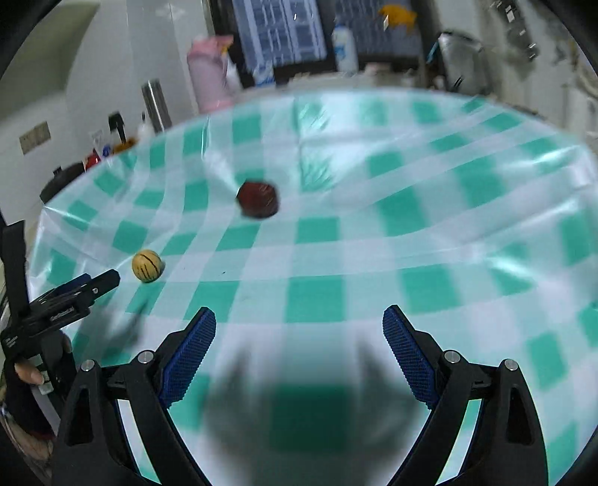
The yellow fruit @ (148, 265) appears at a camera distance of 262 mm.
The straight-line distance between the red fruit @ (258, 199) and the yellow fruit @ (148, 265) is 183 mm.
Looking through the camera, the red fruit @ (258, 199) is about 322 mm away.
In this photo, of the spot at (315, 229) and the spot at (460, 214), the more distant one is the spot at (315, 229).
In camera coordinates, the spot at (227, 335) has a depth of 198 mm.
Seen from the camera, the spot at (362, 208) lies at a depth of 304 mm.
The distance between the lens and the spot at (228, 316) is 216 mm.
